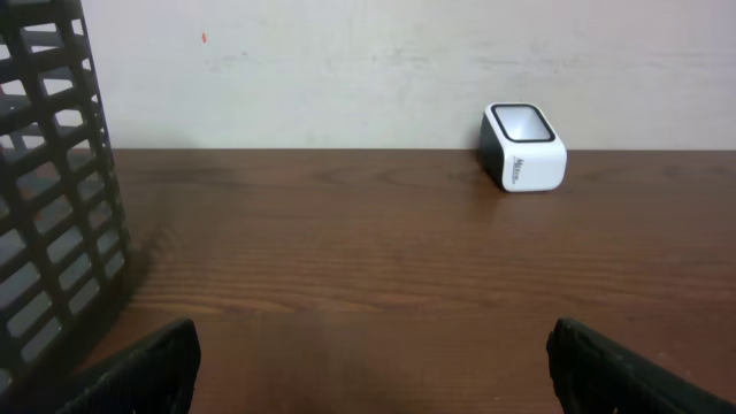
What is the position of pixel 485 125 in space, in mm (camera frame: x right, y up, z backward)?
(169, 120, -542)

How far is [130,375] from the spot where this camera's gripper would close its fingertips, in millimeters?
51

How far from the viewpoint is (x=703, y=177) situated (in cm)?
55.1

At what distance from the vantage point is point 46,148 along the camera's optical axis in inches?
8.66

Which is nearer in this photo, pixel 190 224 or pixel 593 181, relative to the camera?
pixel 190 224

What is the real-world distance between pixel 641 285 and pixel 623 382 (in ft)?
1.18

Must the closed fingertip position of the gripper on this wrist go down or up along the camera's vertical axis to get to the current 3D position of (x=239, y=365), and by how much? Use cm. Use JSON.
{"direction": "down", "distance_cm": 7.9}

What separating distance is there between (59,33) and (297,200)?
0.28 metres

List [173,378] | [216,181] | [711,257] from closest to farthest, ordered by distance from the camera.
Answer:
[173,378]
[711,257]
[216,181]

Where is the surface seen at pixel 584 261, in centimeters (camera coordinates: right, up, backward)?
(21.9, -5.5, -37.8)

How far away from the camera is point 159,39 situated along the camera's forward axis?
545 mm

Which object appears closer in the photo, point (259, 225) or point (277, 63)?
point (259, 225)

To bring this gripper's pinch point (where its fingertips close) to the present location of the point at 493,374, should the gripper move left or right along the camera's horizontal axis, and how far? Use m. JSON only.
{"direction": "right", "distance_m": 0.091}

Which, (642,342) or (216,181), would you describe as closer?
(642,342)

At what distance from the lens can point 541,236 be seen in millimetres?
413

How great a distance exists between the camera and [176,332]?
0.290 feet

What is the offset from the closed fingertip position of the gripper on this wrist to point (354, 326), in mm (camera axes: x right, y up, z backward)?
(-11, -61, -206)

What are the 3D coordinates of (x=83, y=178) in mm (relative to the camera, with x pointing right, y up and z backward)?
(-197, 20, -253)

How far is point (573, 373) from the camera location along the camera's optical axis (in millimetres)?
80

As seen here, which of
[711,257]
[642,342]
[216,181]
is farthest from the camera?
[216,181]

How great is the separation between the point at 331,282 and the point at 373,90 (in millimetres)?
359

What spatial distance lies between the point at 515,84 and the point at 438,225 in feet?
1.04

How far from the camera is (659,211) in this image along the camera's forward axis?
46.5cm

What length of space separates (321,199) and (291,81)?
22.9 centimetres

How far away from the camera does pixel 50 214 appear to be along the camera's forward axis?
0.753 ft

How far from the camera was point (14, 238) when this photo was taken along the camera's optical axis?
20.8cm

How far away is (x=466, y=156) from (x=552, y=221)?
192 mm
